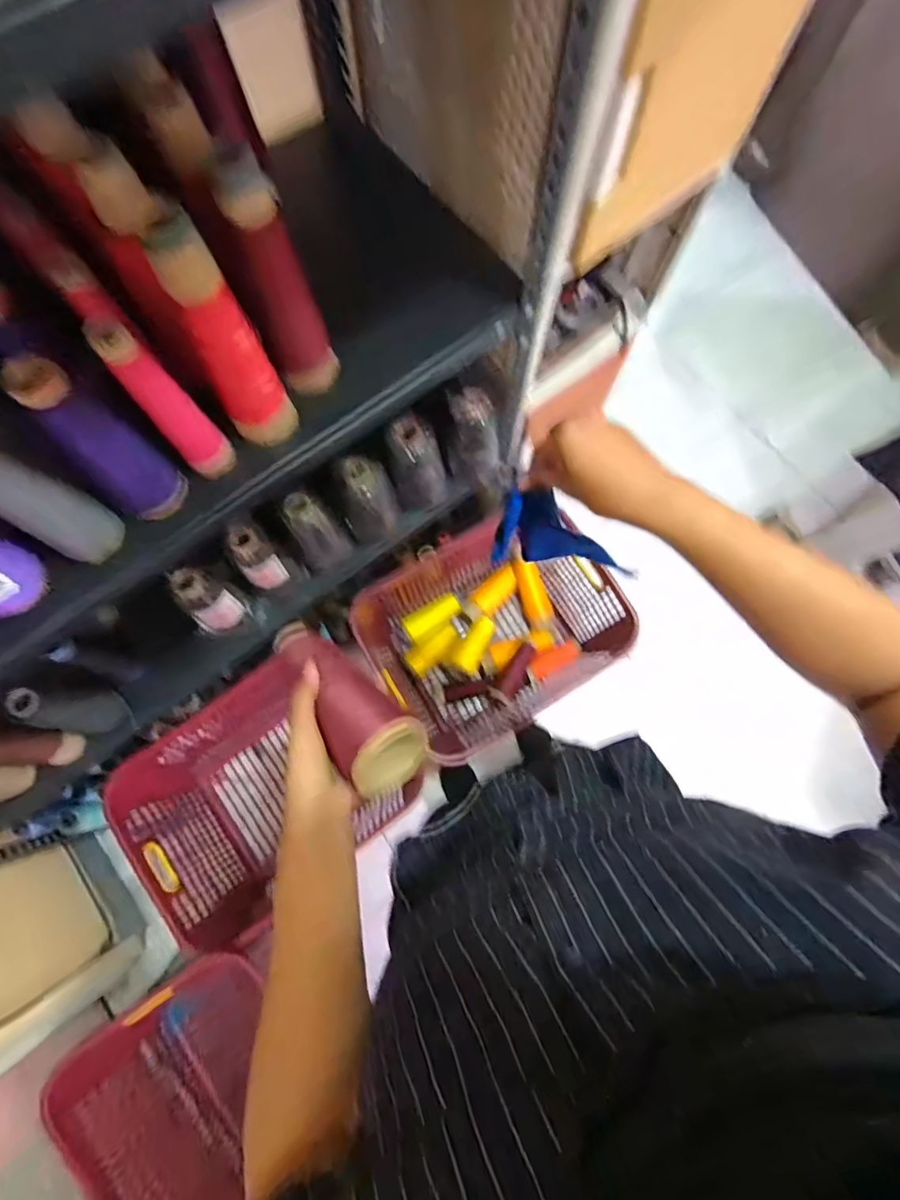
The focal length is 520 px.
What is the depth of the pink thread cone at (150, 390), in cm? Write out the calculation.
Opposite edges: (91, 322), (227, 473)
Real size ≈ 19.1 cm
Size in pixels = √((227 − 91)² + (473 − 322)²) = 203 px
Depth = focal length × real size ÷ size in pixels = 520 × 19.1 ÷ 203 = 48.9 cm
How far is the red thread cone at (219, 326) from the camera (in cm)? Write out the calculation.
Opposite edges: (161, 221), (279, 444)
Real size ≈ 23.0 cm
Size in pixels = √((279 − 161)² + (444 − 221)²) = 252 px
Depth = focal length × real size ÷ size in pixels = 520 × 23.0 ÷ 252 = 47.5 cm
